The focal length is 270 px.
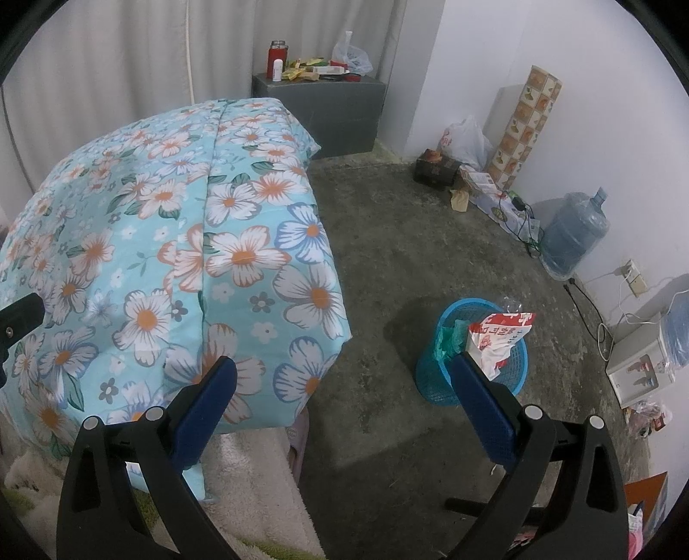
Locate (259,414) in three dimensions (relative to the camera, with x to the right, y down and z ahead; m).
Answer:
(-0.054, 0.087, 0.157)

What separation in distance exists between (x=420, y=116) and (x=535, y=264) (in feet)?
2.998

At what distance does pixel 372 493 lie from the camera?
0.500m

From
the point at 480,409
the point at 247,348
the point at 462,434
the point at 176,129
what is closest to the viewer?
the point at 480,409

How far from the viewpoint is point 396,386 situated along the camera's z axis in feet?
2.177

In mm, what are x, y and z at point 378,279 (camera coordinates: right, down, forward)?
(122, -14, 846)

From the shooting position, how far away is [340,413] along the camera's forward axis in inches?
24.05

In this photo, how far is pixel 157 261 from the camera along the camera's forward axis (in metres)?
0.196

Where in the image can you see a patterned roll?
(526, 129)

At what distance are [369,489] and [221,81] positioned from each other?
5.165ft

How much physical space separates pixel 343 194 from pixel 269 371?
3.308 ft

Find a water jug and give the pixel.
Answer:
(574, 232)

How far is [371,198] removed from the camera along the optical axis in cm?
107.8

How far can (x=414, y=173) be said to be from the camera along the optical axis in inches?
48.14

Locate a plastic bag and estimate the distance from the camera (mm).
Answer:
(465, 137), 1167 mm

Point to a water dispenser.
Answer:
(641, 366)

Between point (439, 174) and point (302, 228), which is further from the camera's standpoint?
point (439, 174)

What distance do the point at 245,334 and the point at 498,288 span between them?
977 millimetres

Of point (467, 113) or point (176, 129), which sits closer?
point (176, 129)

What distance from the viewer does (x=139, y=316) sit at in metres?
0.165

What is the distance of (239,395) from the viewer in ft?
0.506

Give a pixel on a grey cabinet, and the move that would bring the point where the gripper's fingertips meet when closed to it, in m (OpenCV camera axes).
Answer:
[319, 113], offset (-0.093, -0.785, 0.867)

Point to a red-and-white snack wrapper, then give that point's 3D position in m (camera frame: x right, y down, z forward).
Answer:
(499,340), at (0.345, 0.122, 0.494)
